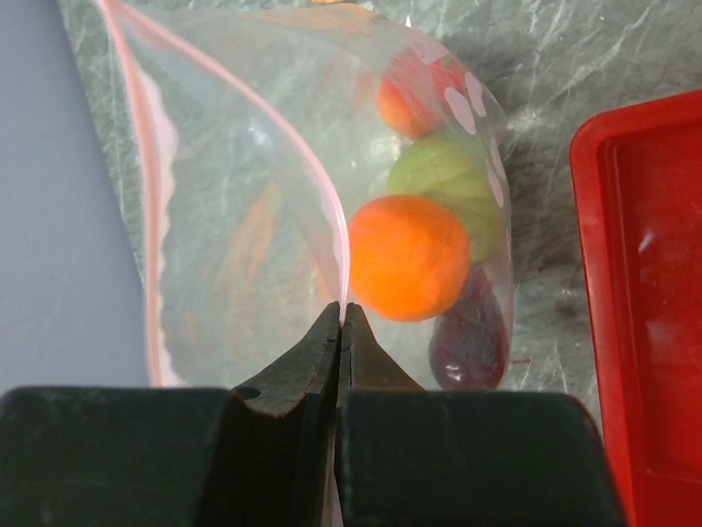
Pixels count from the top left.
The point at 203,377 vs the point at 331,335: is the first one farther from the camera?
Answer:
Yes
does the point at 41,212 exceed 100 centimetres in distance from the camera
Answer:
No
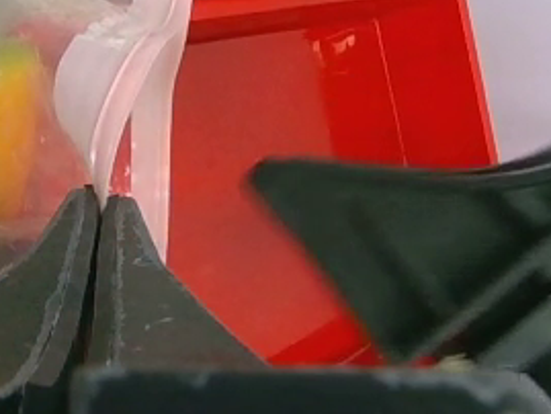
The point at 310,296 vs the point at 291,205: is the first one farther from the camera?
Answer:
Yes
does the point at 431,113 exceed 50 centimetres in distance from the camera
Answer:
Yes
